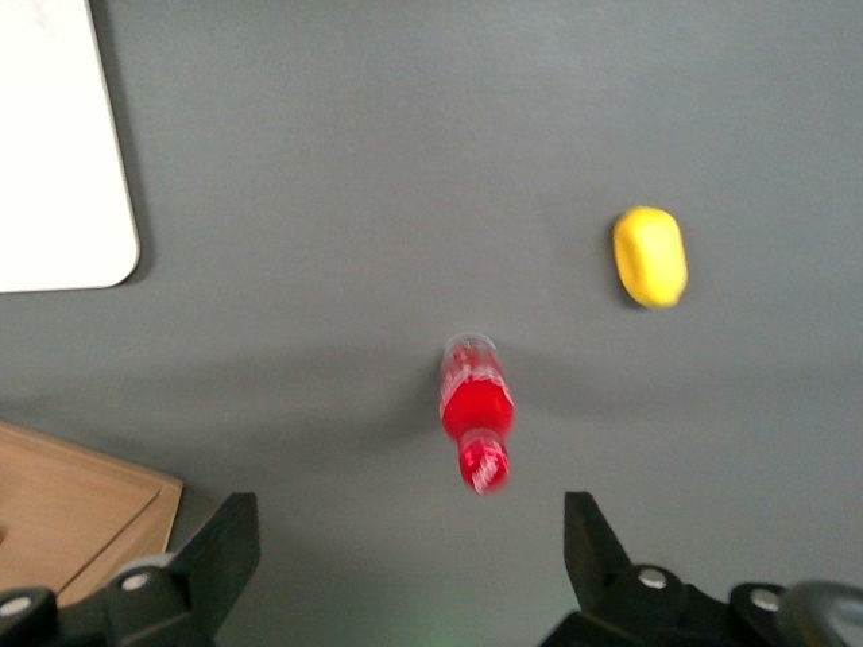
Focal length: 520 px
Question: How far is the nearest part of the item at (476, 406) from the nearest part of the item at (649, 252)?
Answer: about 119 mm

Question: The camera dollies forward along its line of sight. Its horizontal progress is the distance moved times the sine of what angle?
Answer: about 14 deg

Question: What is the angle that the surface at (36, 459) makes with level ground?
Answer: about 79 deg

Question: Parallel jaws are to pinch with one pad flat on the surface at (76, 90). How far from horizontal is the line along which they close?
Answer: about 90 deg

